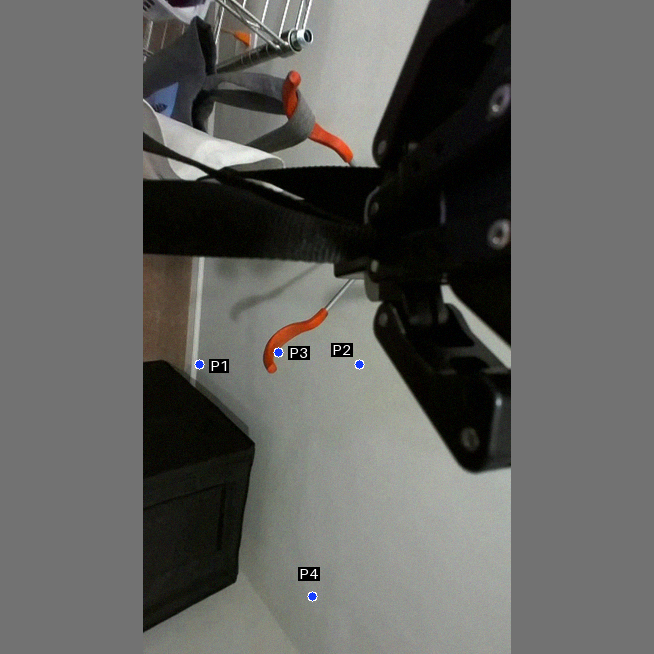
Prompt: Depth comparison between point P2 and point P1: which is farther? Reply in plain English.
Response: Point P1 is deeper.

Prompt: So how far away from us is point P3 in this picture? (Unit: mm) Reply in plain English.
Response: Estimated at 1152 millimeters.

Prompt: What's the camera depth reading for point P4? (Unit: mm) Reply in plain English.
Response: Depth: 1129 millimeters.

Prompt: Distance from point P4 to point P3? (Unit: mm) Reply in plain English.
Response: It's about 741 millimeters.

